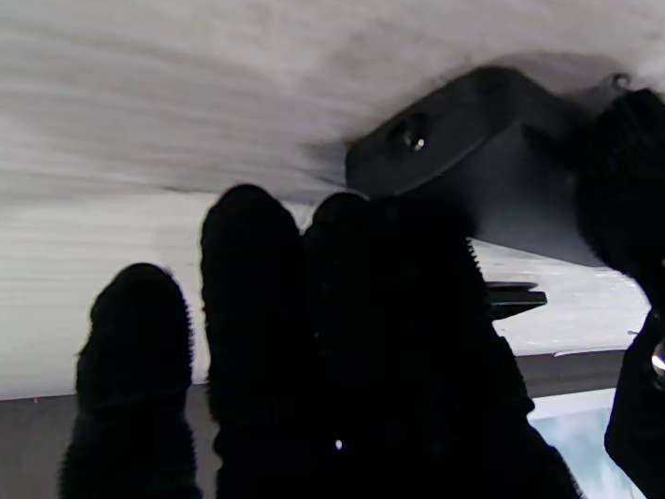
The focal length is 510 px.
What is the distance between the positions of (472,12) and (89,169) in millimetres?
69

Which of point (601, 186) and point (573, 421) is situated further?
point (573, 421)

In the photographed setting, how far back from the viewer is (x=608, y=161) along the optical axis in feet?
0.248

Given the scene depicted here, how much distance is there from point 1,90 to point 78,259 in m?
0.069

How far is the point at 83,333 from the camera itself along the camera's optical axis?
211 millimetres

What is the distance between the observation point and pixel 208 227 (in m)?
0.098

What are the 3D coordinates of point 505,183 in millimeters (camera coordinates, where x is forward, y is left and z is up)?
(85, -30, 11)

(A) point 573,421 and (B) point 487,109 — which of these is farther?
(A) point 573,421

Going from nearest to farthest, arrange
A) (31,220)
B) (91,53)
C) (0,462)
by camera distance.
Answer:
(91,53), (31,220), (0,462)

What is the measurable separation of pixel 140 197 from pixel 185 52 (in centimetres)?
4.5

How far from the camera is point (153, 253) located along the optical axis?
0.137 metres

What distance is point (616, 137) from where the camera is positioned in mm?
76

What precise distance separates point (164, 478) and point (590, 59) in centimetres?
10.1

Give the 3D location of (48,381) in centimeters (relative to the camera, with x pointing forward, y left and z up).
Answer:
(32.4, 15.8, -7.5)

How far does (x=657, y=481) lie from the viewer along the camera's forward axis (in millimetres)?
159

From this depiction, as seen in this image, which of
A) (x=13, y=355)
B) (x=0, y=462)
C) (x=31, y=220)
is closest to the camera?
(x=31, y=220)

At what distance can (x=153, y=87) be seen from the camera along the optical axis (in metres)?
0.074

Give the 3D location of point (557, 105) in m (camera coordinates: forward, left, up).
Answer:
(0.079, -0.037, 0.024)

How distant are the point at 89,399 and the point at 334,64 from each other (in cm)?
7.7

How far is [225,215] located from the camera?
0.315ft

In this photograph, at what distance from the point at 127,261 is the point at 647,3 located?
12.6 centimetres

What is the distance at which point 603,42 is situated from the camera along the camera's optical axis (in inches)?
2.64
